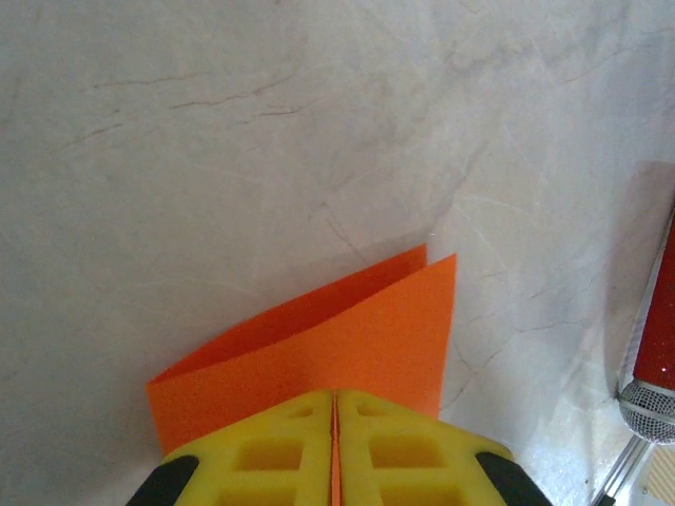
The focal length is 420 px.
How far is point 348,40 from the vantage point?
99mm

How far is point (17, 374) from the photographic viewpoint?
0.228ft

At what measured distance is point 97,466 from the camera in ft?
0.268

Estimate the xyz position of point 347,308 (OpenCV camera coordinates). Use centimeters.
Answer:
(0.4, 1.5, 11.7)

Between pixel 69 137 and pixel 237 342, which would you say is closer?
pixel 69 137

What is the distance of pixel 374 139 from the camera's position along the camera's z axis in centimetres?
11.1

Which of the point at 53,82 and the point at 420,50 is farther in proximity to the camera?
the point at 420,50

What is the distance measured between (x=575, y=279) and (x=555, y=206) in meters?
0.063

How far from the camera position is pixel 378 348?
12.7cm

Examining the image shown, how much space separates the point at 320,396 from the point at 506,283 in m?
0.124

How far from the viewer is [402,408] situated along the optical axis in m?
0.079

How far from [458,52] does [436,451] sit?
0.372 feet

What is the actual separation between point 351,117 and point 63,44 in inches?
2.44

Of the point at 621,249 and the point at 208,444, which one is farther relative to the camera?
the point at 621,249

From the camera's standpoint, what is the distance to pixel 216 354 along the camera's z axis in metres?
0.093

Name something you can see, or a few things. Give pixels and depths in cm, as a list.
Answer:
- sheet (316,353): 11.1 cm

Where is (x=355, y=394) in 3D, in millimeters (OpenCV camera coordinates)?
(5, 29, 85)

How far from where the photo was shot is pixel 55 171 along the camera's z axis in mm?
67
